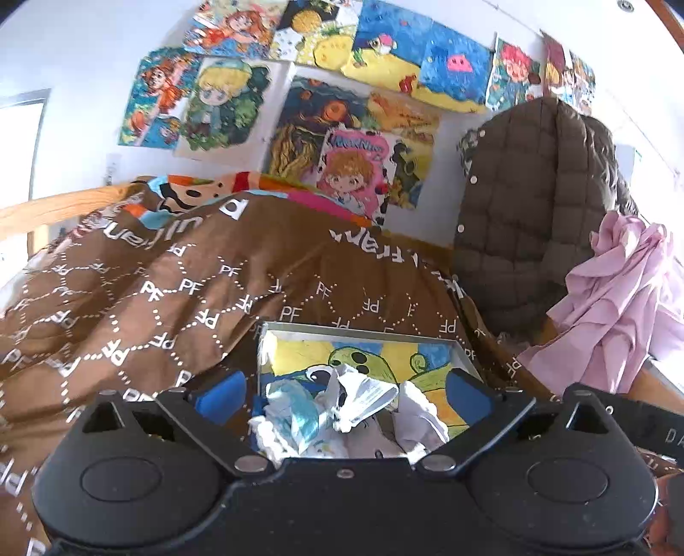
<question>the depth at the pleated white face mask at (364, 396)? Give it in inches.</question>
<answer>13.8 in</answer>
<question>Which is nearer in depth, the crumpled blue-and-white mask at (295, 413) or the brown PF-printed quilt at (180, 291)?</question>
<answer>the crumpled blue-and-white mask</answer>
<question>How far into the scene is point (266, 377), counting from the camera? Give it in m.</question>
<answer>0.397 m</answer>
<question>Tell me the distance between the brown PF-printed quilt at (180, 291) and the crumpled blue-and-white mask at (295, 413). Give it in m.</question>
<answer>0.262 m</answer>
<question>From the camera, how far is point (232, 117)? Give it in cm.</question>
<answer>89.1 cm</answer>
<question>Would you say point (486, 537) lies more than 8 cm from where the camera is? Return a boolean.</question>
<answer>false</answer>
